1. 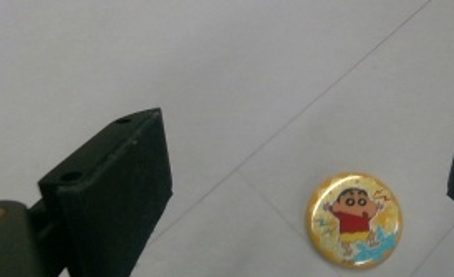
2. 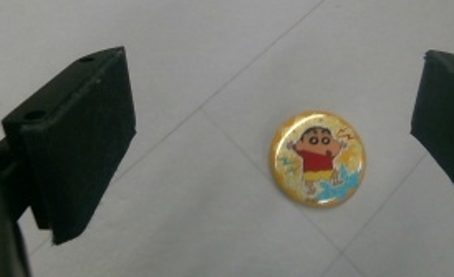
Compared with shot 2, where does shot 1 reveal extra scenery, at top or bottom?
Top
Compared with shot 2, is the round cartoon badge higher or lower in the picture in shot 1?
Lower
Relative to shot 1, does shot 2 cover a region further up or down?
Down
